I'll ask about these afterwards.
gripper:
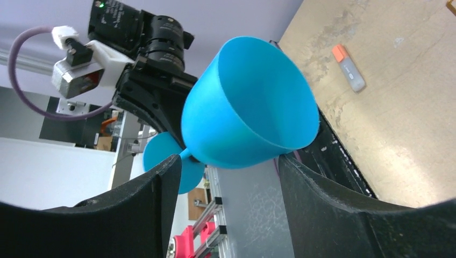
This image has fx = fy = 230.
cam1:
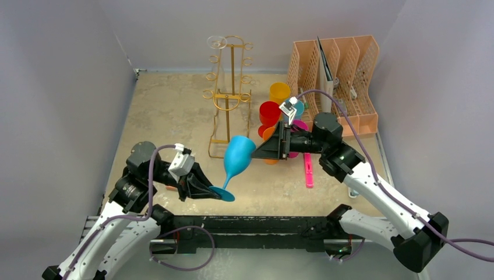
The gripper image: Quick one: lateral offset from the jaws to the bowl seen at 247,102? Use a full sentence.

Measured sideways from the fingers, the position of the bowl seen at 247,102 is 0.5in right.

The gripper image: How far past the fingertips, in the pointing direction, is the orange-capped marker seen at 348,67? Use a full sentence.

The axial distance from the jaws to the orange-capped marker seen at 348,67 is 11.5in.

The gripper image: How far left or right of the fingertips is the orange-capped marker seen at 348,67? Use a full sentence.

The side offset from the fingertips to the orange-capped marker seen at 348,67 works out to 8.8in right.

